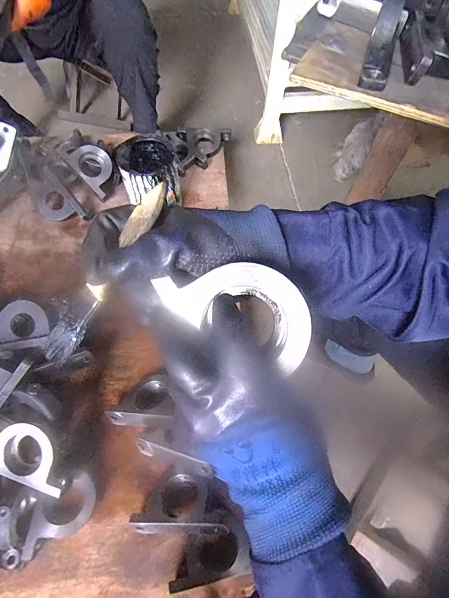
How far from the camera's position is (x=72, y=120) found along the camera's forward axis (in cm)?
111.8

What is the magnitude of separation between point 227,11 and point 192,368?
6.126 ft

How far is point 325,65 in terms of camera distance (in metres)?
0.512

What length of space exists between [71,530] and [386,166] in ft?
2.702

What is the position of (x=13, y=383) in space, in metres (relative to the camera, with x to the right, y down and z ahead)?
(-0.333, 0.133, 0.527)

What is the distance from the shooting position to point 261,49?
1.027 m

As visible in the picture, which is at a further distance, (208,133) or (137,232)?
(208,133)

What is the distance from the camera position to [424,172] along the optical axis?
0.598 meters

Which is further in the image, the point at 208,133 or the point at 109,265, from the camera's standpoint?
the point at 208,133

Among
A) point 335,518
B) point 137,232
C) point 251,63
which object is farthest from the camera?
point 251,63

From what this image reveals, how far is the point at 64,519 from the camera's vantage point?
1.736 ft

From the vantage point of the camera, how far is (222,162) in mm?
927

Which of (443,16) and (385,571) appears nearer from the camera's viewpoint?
(443,16)

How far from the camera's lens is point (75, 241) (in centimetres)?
79.6

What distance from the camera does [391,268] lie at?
273 millimetres

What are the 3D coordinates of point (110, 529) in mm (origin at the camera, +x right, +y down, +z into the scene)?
(-182, 371, 537)

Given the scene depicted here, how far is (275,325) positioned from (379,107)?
1.378ft

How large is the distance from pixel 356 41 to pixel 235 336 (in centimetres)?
58.4

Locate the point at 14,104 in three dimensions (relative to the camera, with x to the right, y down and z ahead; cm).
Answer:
(-81.6, -75.8, 129.9)

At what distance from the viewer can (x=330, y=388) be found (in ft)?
2.364

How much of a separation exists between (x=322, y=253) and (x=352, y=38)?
1.623ft

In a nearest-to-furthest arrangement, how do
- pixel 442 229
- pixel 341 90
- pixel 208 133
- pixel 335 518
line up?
pixel 335 518, pixel 442 229, pixel 341 90, pixel 208 133
